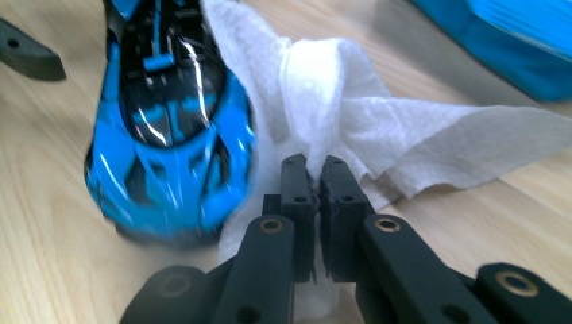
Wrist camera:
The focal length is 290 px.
How much deeper does the spot at (399, 91) sit in the image than the crumpled white wipe at (351, 127)? Tell me briefly.
Answer:
3.9 centimeters behind.
depth of the spot at (374, 46)
Tell me briefly.
Answer:
Its depth is about 14.7 centimeters.
Which is nearest the camera out of the spot at (409, 46) and the spot at (433, 219)? Tell me briefly.
Answer:
The spot at (433, 219) is in front.
what is distance between the crumpled white wipe at (351, 127) and the spot at (374, 46)
Tell me briefly.
Answer:
They're about 7.5 centimeters apart.
